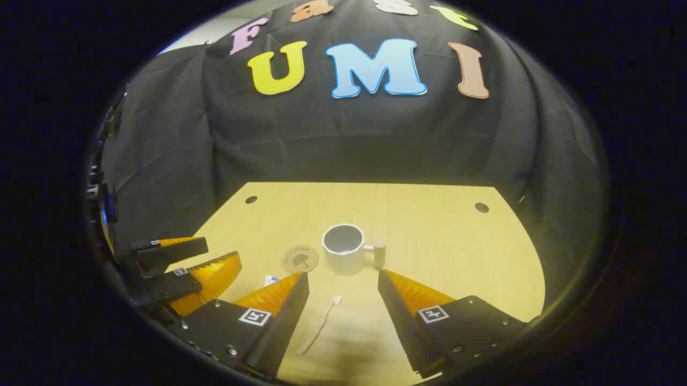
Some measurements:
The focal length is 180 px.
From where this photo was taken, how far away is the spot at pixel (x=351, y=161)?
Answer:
75.0 centimetres
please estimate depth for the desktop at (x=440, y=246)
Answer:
38.5 centimetres
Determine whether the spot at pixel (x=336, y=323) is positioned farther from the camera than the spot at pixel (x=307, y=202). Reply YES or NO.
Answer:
NO
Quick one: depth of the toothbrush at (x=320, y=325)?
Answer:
23.7 centimetres
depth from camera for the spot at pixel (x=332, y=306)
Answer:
27.1 centimetres
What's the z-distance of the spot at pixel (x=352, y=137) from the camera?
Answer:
67.5 centimetres
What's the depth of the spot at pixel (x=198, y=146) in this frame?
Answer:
68.9 centimetres
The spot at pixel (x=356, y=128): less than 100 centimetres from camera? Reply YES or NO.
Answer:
YES
